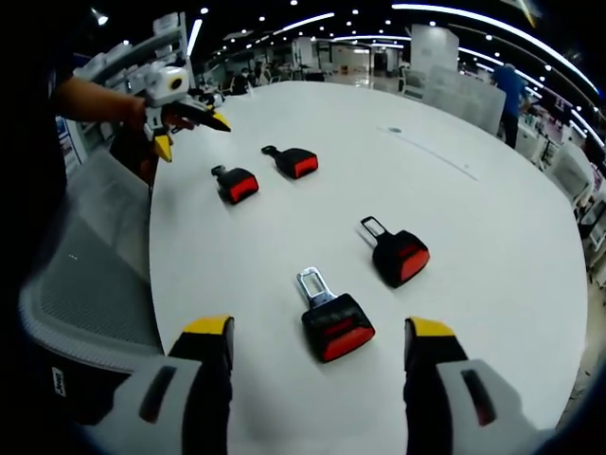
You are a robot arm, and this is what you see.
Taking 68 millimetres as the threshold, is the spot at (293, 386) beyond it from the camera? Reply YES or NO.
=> YES
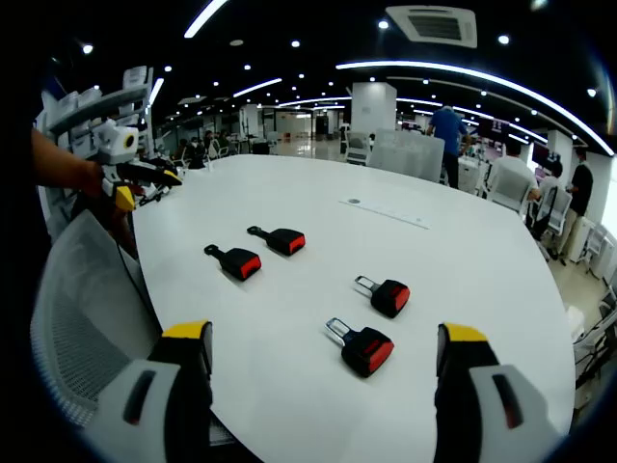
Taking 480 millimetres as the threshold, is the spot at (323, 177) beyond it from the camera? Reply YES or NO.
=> YES
